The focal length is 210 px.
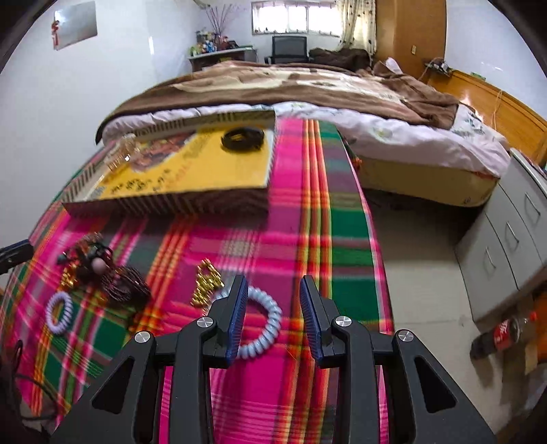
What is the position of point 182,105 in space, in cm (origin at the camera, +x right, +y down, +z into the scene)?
(-33.9, -47.1, 64.7)

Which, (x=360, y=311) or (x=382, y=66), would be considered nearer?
(x=360, y=311)

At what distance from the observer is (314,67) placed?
4.662 feet

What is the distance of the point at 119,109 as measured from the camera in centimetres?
63.7

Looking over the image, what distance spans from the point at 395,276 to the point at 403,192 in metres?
0.311

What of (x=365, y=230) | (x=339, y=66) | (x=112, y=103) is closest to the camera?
(x=365, y=230)

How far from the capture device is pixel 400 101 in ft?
2.597

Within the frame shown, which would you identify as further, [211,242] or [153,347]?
[211,242]

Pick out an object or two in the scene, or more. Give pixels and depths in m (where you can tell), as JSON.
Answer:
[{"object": "cola bottle", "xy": [503, 336]}, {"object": "bed", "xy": [376, 137], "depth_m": 0.524}, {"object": "pale blue spiral tie", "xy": [263, 318]}, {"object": "gold chain", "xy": [205, 283]}, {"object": "grey drawer cabinet", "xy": [506, 236]}, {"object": "black ring", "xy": [243, 137]}]

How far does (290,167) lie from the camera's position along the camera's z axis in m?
0.259

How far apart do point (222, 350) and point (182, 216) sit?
0.560 feet

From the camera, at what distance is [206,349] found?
0.067m

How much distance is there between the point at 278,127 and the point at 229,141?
0.367 feet

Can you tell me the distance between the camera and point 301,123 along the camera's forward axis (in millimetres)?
360

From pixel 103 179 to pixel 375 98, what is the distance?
1048 millimetres

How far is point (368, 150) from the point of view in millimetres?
552

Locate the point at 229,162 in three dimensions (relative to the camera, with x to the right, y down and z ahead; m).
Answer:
(-0.056, -0.090, 0.267)

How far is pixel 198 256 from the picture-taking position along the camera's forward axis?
0.176 metres
